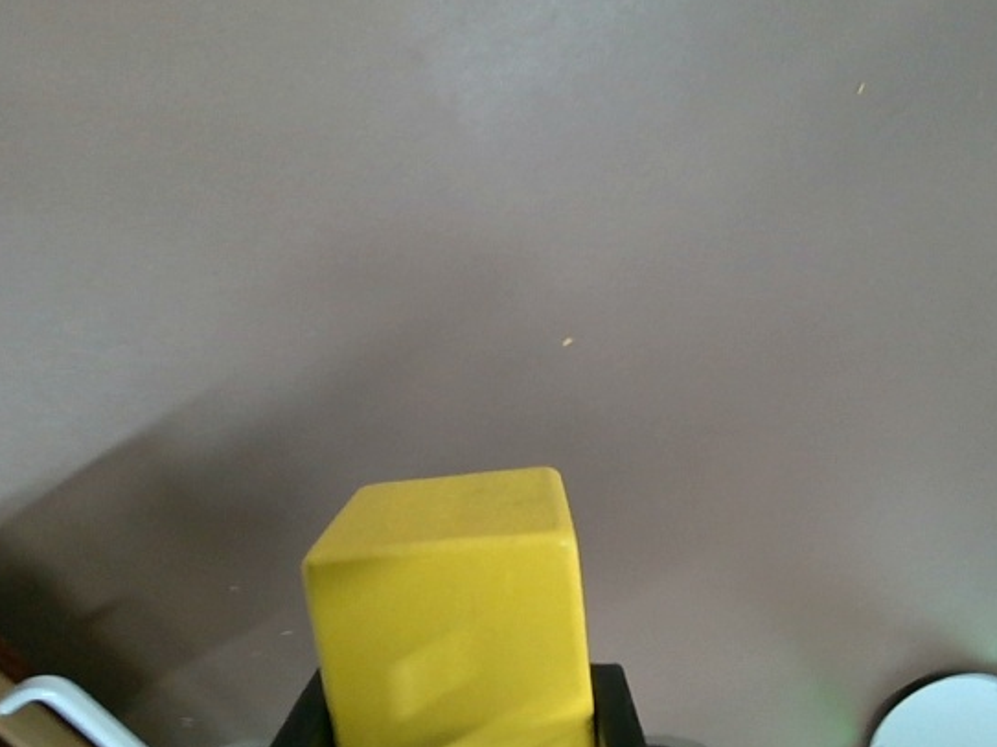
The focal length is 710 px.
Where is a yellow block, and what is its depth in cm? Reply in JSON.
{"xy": [453, 628], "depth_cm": 12.2}
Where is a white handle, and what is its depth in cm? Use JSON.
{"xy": [92, 720], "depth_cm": 40.5}
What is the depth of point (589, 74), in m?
0.43
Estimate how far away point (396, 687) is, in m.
0.12
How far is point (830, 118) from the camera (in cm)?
45.5
